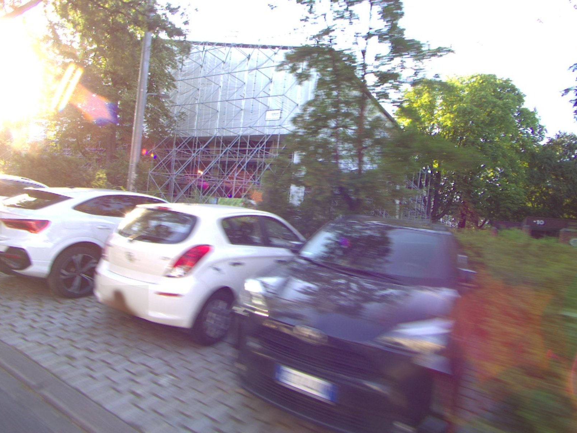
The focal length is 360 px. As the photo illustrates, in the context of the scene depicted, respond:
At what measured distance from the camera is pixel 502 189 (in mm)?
39360

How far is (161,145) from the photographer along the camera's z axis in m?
31.1

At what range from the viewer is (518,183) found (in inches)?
1571

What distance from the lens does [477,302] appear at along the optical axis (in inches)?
198

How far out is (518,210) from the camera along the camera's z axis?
139 ft

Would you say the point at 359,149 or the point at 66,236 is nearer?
the point at 66,236

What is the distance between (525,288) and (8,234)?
668 centimetres

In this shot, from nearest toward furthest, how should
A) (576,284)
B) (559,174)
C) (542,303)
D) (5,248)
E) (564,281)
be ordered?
(576,284), (542,303), (564,281), (5,248), (559,174)

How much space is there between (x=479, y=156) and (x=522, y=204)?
49.0 m

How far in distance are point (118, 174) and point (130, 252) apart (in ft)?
77.1

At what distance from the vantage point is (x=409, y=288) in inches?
108

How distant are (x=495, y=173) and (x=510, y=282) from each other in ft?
123

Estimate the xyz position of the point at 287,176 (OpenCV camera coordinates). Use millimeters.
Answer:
(-37, -957, 8820)

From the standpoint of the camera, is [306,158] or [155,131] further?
[155,131]

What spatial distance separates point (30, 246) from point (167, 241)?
2.06 m

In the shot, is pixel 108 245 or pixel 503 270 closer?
pixel 108 245

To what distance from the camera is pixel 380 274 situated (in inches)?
121

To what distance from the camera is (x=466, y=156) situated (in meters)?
6.30

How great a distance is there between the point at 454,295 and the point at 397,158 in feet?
14.5

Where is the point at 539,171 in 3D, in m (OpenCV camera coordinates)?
(29.05, -5.02, 41.88)

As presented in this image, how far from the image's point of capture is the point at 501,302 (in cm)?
456

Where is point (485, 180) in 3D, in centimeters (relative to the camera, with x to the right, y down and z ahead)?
(2138, -369, 3905)

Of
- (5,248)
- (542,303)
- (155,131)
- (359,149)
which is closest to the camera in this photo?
(542,303)
